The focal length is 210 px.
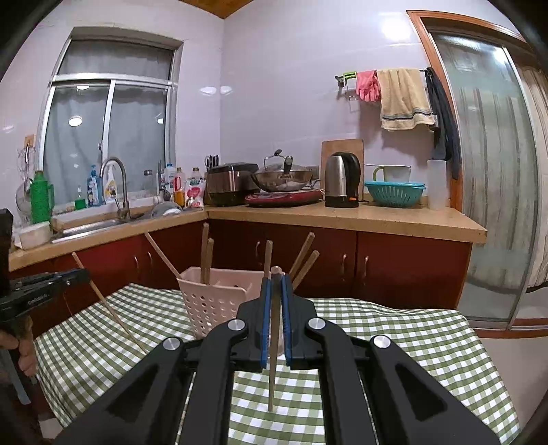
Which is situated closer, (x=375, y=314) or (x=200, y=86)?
(x=375, y=314)

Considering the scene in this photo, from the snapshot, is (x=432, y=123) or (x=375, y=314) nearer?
(x=375, y=314)

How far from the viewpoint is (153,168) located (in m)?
1.306

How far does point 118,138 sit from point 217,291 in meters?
1.565

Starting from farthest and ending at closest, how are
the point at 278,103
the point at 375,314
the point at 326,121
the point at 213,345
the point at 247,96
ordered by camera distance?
the point at 247,96 > the point at 278,103 > the point at 326,121 > the point at 375,314 > the point at 213,345

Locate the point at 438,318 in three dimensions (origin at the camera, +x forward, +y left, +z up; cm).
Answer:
(34.2, -37.4, -20.0)

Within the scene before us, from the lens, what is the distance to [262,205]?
97.5 centimetres

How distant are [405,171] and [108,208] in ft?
5.406

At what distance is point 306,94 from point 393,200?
0.882m

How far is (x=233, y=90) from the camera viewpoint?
148.8 centimetres

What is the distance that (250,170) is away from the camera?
1.148 meters

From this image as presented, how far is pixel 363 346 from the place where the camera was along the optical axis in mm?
67

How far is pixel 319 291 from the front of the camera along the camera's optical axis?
2.369 feet

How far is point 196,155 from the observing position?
1521mm

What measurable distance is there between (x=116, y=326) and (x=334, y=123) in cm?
135.3

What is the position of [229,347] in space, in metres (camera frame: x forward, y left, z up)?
(0.065, 0.016, -0.042)

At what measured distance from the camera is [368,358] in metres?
0.060

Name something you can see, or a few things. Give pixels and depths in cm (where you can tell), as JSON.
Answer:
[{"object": "glass door", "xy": [489, 188]}, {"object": "basket", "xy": [205, 301], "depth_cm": 32.3}, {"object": "table", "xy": [393, 325], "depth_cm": 36.4}]
